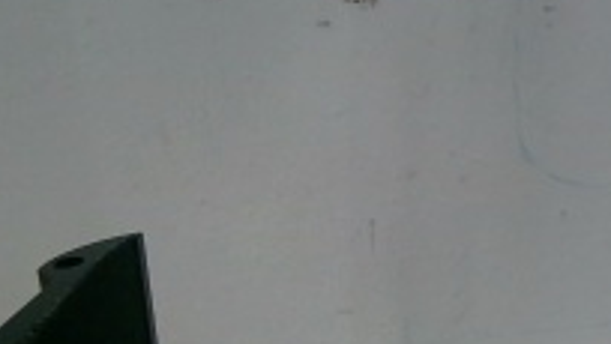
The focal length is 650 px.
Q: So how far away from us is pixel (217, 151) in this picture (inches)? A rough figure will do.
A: Approximately 11 inches.
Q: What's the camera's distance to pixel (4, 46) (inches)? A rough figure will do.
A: It's about 10 inches away.
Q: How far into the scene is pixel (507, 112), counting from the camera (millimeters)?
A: It's roughly 263 millimeters from the lens.
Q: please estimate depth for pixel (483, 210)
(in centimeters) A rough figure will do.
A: Pixel (483, 210) sits about 28 centimeters away.
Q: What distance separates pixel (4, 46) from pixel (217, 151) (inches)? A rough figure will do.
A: 3 inches or so.
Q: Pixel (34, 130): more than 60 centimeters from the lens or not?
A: no
